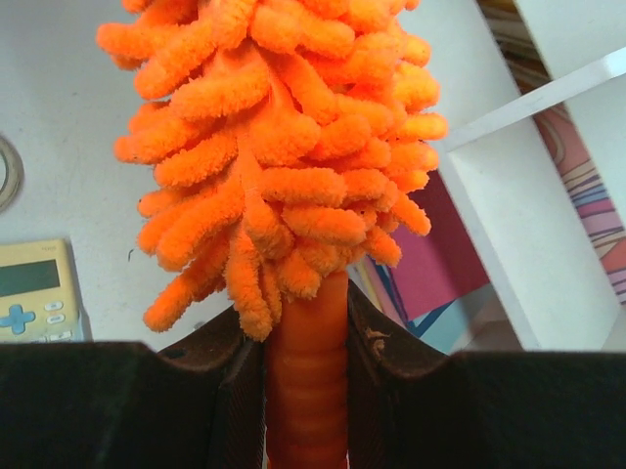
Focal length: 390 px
- distance from camera to pixel (88, 52): 384mm
- measured depth of pixel (545, 170): 316mm
- pixel (155, 161) camera depth: 89mm
- pixel (118, 121) observed depth: 382mm
- camera depth of pixel (308, 167): 89mm
